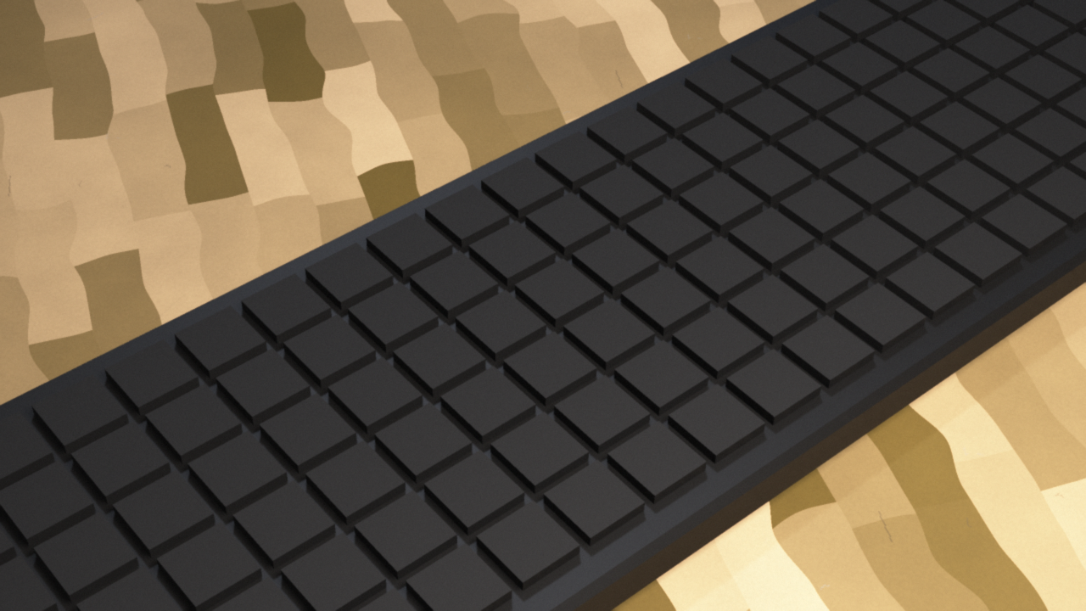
### Distance from camera to the keyboard at x=578, y=336: does it exceed 24 cm? Answer yes or no.
yes

### Tell me how far into the scene the surface at x=898, y=394 sits, measured from the camera. [cm]
40.1 cm

### Could you estimate how far the surface at x=554, y=247 is from the camera? [cm]
43.0 cm

